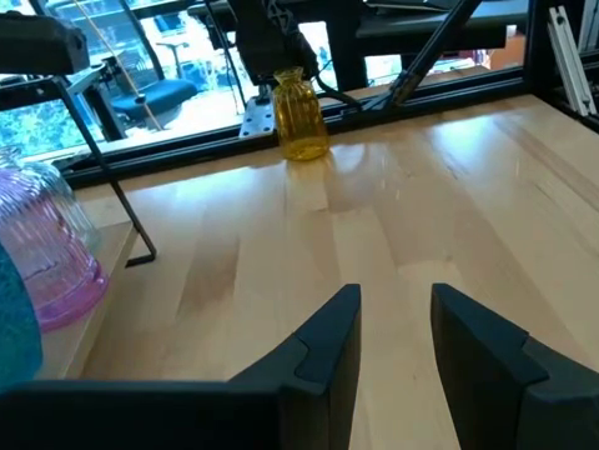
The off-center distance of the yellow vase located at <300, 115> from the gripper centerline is 8 cm to the left.
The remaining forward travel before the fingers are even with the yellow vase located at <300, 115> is 41 cm.
